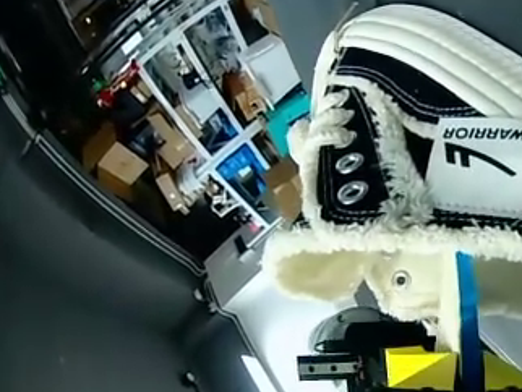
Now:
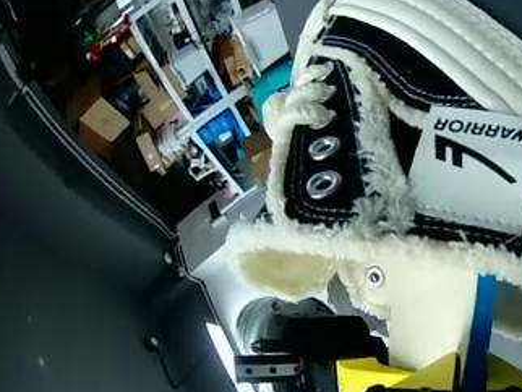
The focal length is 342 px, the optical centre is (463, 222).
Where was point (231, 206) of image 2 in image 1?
[257, 239]
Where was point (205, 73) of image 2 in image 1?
[218, 111]
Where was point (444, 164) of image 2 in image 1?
[455, 166]
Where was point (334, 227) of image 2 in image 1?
[366, 224]
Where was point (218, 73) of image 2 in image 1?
[231, 110]
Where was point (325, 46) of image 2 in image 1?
[339, 75]
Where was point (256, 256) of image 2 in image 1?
[294, 262]
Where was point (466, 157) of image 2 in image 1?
[472, 158]
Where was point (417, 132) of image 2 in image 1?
[429, 141]
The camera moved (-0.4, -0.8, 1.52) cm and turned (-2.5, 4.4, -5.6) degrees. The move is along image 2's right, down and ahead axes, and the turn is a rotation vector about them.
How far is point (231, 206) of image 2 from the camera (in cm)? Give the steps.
Match in image 1: (257, 239)
Lens distortion: too large to triangulate
Estimated depth ≈ 271.4 cm
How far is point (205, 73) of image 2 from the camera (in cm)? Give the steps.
Match in image 1: (218, 111)
Lens distortion: too large to triangulate
Estimated depth ≈ 165.1 cm
